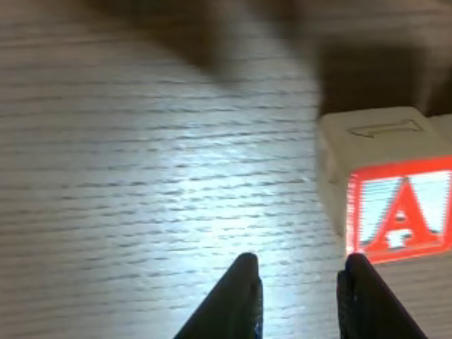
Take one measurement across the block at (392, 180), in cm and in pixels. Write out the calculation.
Physical size ≈ 4.0 cm
Edge pixels: (384, 109), (401, 258)
Apparent size = √((401 - 384)² + (258 - 109)²) = 150 px
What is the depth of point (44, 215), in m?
0.128
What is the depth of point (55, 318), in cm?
14.2
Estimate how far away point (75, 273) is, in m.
0.137
